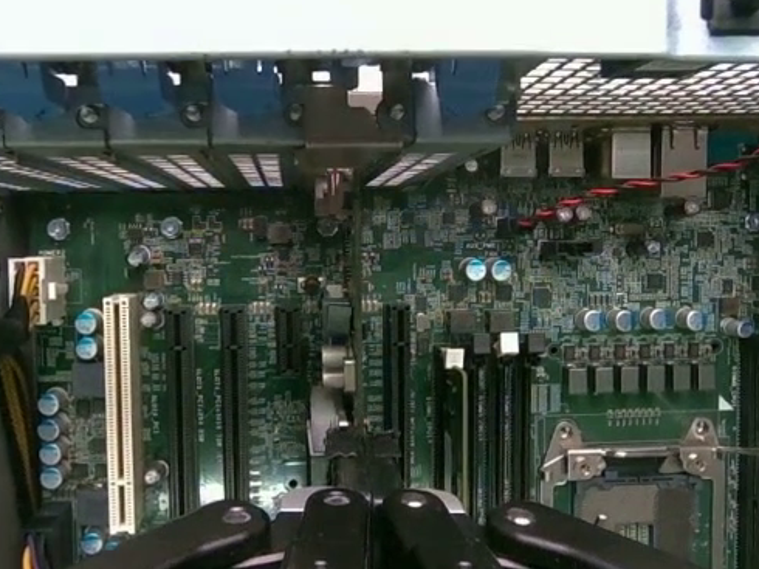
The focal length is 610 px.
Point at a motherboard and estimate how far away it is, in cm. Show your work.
Position in the image: (245, 338)
Endpoints: (35, 344), (744, 366)
Apparent span = sqrt((744 - 35)^2 + (366 - 344)^2) = 709 px
Physical span ≈ 27.6 cm
Depth = focal length * physical span / apparent span = 610 * 27.6 / 709 = 23.7 cm
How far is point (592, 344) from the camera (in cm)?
23.7
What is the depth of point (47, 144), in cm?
12.0
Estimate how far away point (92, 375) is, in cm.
22.3
